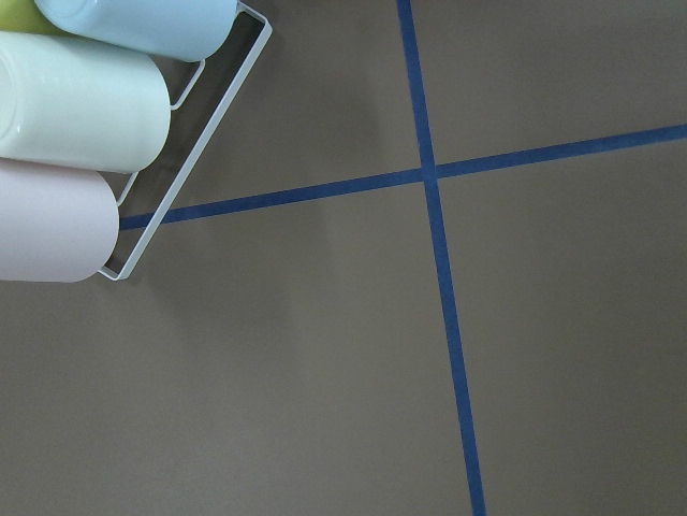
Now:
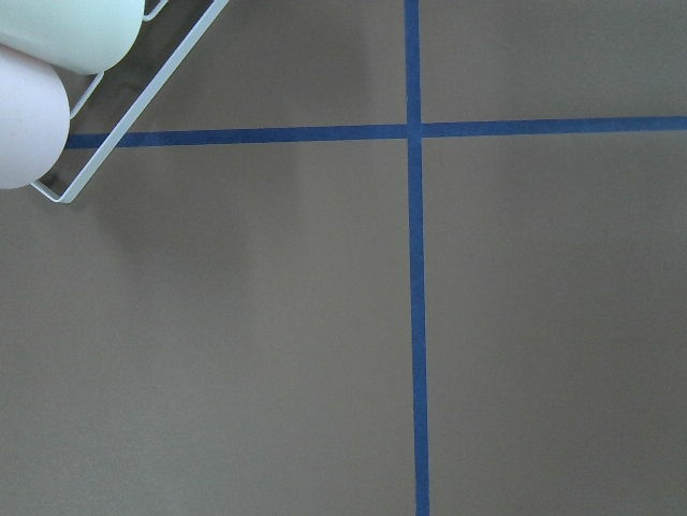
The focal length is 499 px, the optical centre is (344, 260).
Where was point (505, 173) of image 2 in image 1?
[523, 202]
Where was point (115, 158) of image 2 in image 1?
[161, 234]
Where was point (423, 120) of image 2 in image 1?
[437, 162]
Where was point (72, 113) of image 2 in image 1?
[119, 201]
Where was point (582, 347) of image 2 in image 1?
[624, 363]
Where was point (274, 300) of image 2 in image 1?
[317, 347]
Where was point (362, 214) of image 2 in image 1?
[389, 257]
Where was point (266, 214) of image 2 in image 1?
[301, 268]
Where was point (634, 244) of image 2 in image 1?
[665, 255]
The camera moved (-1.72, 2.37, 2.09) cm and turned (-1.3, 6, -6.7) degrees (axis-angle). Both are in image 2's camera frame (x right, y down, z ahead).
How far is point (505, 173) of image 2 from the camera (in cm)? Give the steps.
In image 1: (523, 202)
Lens distortion: small
Without the rotation = (523, 202) rotated by (1.3, -6, 6.7) degrees = (472, 210)
Parallax in y = 210 - 173 = 37 px
Pixels from centre = 210 - 260 = -50 px
Depth = (focal length * move down - pixels from centre * move ahead) / parallax = (499 * 2.37 - (-50) * 2.09) / 37 = (1182.63 - (-104.5)) / 37 = 1287.13 / 37 = 34.8 cm
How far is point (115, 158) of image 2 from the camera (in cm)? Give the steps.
In image 1: (161, 234)
Lens distortion: small
Without the rotation = (161, 234) rotated by (1.3, -6, 6.7) degrees = (104, 196)
Parallax in y = 196 - 158 = 38 px
Pixels from centre = 196 - 260 = -64 px
Depth = (focal length * move down - pixels from centre * move ahead) / parallax = (499 * 2.37 - (-64) * 2.09) / 38 = (1182.63 - (-133.76)) / 38 = 1316.39 / 38 = 34.6 cm
